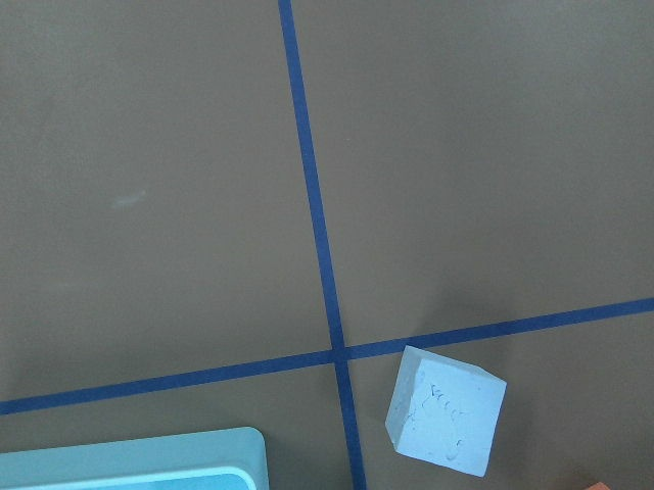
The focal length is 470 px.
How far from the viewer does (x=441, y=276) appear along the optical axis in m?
0.367

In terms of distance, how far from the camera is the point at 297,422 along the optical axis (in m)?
0.361

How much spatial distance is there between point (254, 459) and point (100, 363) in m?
0.151

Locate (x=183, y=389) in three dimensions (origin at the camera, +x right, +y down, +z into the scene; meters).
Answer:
(-0.109, 0.109, 0.361)

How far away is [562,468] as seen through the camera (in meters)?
0.361

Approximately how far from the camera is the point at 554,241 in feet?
1.209

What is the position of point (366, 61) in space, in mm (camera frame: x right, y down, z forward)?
(31, -146, 373)

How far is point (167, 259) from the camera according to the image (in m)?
0.365

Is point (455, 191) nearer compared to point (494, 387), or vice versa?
point (494, 387)

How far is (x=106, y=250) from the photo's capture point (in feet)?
1.198

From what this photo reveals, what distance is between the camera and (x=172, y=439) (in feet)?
1.136

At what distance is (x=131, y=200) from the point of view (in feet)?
1.204

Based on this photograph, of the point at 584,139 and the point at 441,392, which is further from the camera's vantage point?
the point at 584,139

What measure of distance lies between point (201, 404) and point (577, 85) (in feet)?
1.262

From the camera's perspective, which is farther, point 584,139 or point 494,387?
point 584,139

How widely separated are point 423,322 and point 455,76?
195 millimetres

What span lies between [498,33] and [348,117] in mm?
137

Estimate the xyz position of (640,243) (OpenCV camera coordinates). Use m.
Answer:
(0.245, -0.003, 0.369)

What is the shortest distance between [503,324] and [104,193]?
324mm

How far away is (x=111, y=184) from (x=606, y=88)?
0.396m

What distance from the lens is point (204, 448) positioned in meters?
0.314
